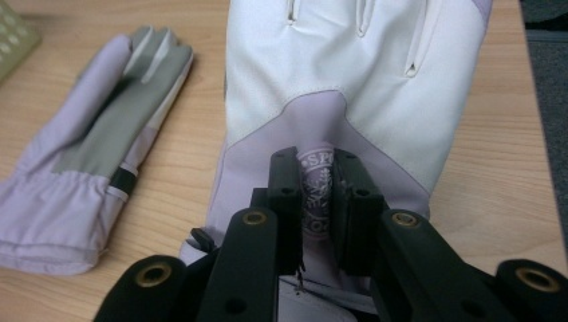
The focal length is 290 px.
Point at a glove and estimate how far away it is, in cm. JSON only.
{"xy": [66, 189], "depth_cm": 20.4}
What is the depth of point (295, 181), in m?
0.081
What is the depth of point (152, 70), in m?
0.271
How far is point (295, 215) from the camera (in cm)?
7.5
